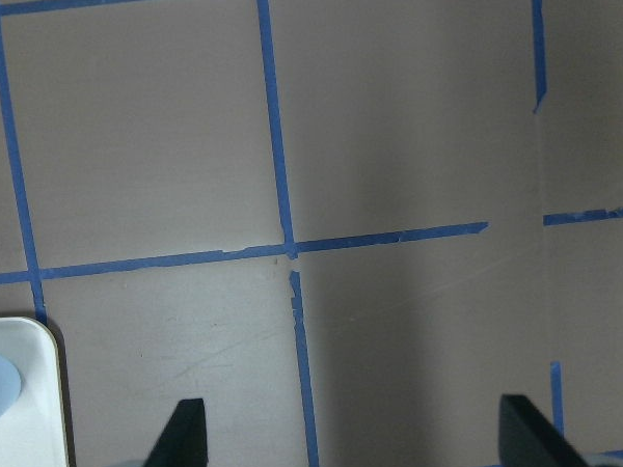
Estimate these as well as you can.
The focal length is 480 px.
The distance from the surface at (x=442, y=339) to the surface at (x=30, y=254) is forty centimetres.
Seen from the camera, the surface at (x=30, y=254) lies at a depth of forty-five centimetres.
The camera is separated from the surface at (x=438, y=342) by forty-six centimetres.
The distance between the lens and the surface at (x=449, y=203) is forty-five centimetres.
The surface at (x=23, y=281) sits forty-five centimetres from the camera.
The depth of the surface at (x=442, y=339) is forty-six centimetres.
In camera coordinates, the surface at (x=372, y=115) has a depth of forty-four centimetres.
